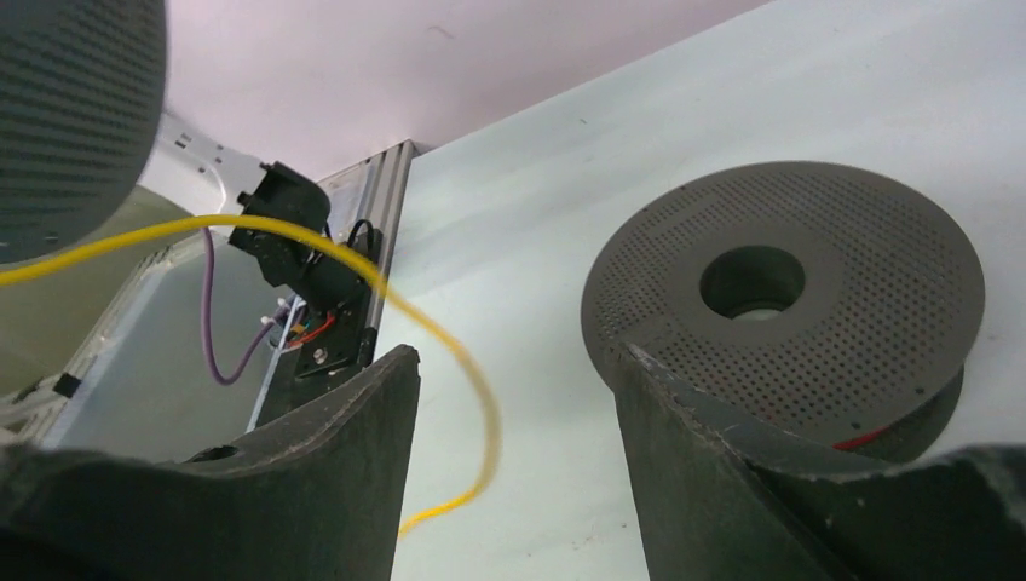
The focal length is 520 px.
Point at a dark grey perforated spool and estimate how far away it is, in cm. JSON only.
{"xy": [831, 368], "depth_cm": 23.9}
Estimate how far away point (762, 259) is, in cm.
30.7
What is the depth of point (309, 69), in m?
0.700
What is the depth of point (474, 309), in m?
0.473
